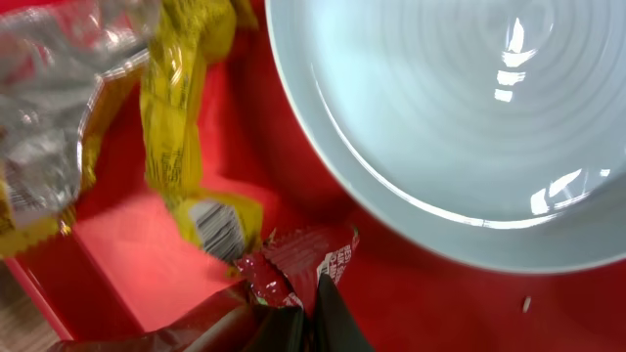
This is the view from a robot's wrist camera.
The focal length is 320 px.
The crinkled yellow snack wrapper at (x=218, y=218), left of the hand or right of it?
left
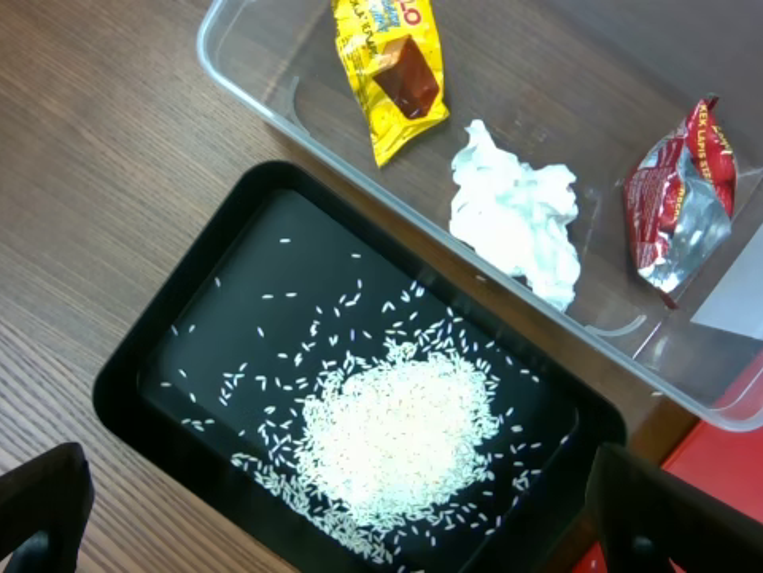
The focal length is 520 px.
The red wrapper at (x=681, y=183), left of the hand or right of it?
right
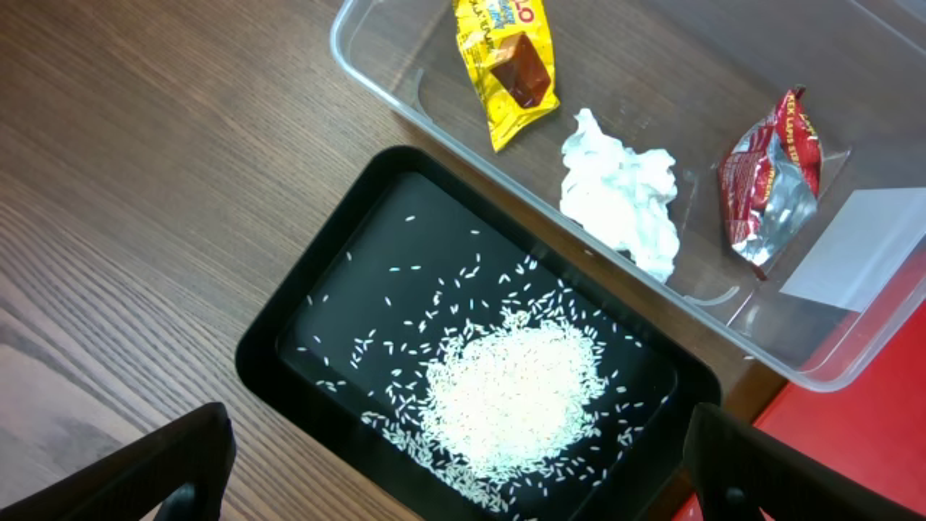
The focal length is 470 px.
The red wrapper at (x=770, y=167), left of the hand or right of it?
right
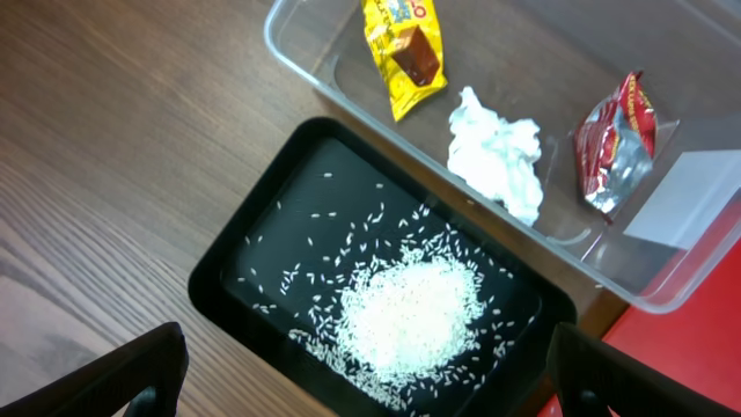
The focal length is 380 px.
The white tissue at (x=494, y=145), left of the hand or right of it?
right
